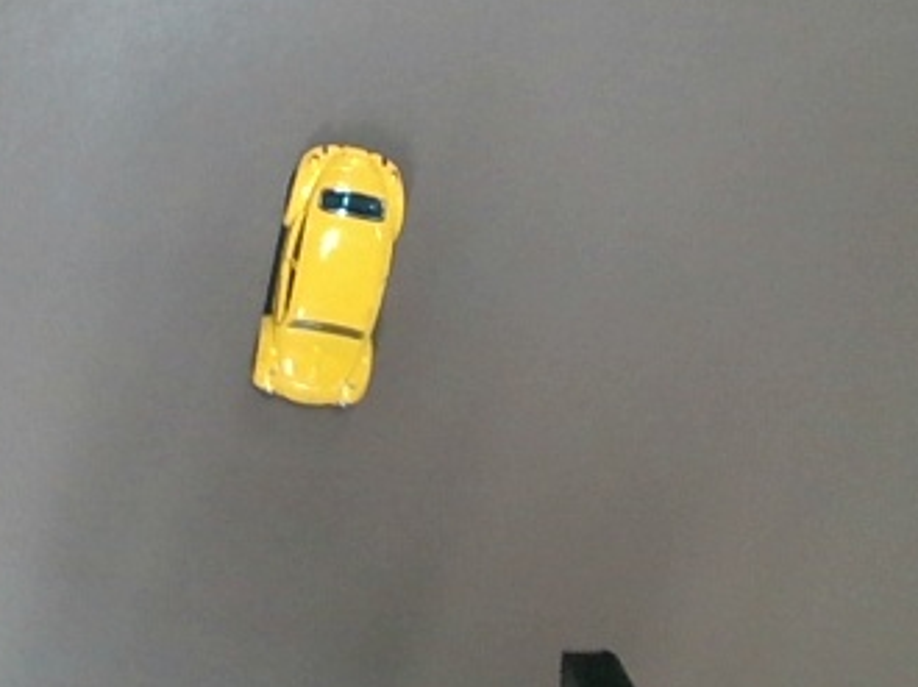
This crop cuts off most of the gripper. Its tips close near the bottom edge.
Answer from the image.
I need the approach-axis distance from the fingertips to the yellow beetle car.
A: 28 in
B: 47 in
C: 10 in
D: 17 in
-> C
Give the two-axis move, ignoring depth, that centers the gripper on the yellow beetle car.
A: 1 in to the left; 2 in down
B: 1 in to the right; 2 in down
C: 1 in to the right; 2 in up
D: 1 in to the left; 2 in up
-> C
